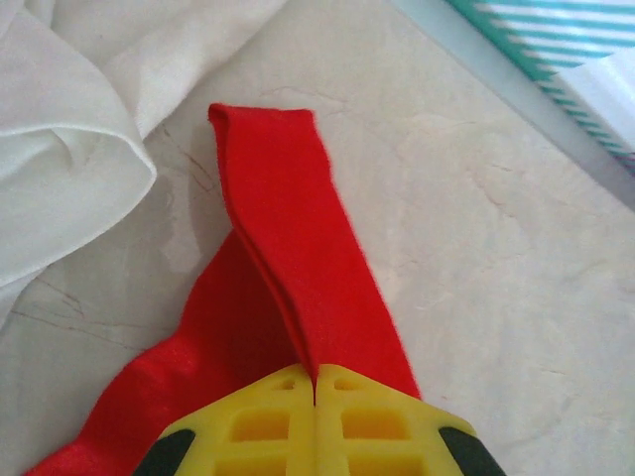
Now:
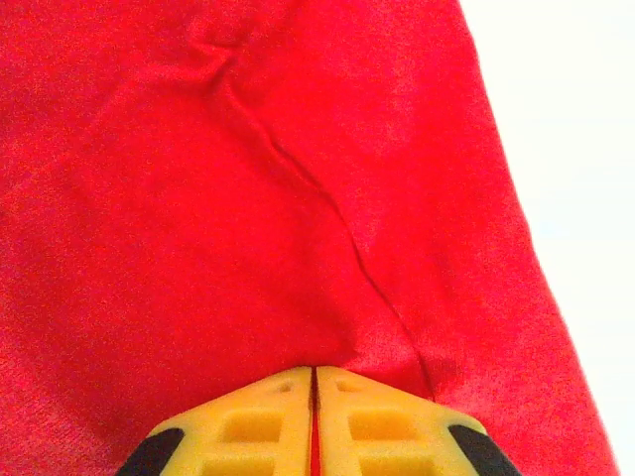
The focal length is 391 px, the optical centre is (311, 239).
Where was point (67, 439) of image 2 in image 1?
out of view
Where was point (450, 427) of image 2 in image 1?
on the gripper
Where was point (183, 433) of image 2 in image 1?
on the gripper
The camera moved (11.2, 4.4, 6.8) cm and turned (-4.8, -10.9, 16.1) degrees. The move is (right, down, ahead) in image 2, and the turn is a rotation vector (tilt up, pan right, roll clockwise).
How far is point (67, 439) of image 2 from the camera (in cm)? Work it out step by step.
Same point in image 1: out of view, so can't triangulate
Depth by eye ≈ 8.3 cm
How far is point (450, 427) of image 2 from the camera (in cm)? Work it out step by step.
Same point in image 1: it moves with the camera, so can't triangulate
Depth by eye ≈ 6.2 cm
